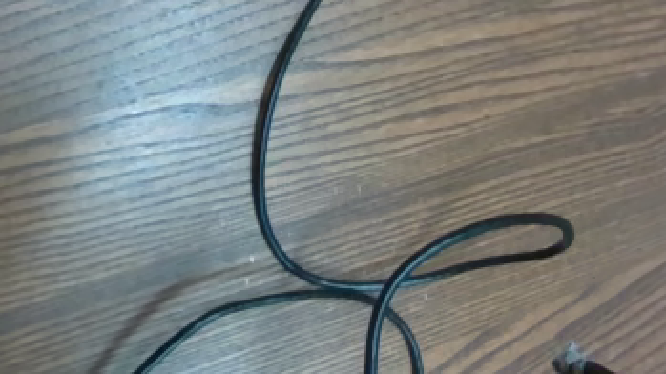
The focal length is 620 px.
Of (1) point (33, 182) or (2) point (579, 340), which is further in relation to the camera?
(2) point (579, 340)

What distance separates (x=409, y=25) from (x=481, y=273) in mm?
140

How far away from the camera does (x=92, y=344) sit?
0.271 metres

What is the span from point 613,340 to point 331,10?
259 millimetres

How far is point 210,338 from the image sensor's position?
29.3 centimetres

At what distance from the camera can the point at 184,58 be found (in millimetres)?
280

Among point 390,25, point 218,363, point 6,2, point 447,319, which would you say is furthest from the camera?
point 447,319

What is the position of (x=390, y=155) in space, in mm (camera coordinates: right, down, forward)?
(28, -17, 325)

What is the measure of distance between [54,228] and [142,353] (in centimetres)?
7.1

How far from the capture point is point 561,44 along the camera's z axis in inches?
14.36

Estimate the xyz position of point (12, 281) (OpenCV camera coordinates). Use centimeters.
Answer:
(-13.9, 4.1, 25.6)

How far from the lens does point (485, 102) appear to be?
34.6cm

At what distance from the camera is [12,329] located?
0.843 ft

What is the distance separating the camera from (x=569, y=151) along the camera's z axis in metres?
0.371

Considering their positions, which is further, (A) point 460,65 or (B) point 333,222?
(A) point 460,65

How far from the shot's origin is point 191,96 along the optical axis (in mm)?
282

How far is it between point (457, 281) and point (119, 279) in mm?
178

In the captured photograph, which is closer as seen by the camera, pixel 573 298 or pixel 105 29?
pixel 105 29

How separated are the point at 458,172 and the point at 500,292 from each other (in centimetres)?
7.3

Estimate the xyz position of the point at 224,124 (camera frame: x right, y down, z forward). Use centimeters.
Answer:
(-5.2, -2.9, 28.9)

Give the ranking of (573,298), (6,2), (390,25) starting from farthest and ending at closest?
1. (573,298)
2. (390,25)
3. (6,2)

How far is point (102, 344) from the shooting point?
0.273m

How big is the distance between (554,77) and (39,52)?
0.899ft
